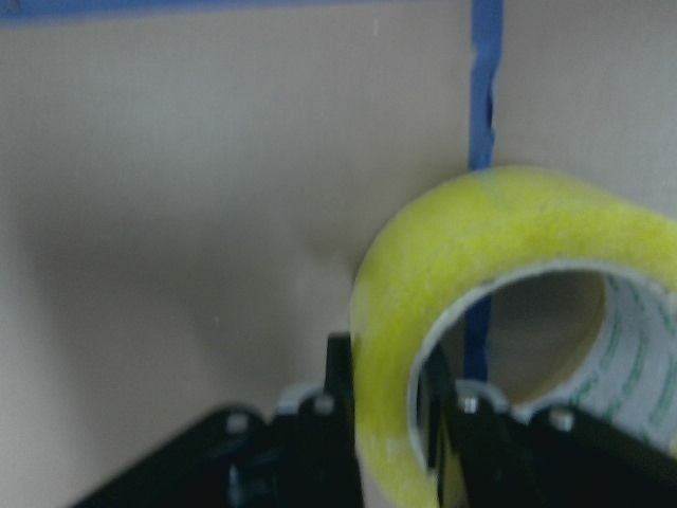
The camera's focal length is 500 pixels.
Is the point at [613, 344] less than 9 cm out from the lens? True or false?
False
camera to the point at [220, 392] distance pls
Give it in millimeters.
About 205 mm from the camera.
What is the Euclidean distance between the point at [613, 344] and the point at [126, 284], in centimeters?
The distance is about 18.6 cm.
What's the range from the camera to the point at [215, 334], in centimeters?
It's about 19.6 cm away.
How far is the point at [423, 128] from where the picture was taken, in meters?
0.177 m from the camera.
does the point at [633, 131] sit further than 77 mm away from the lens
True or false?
True
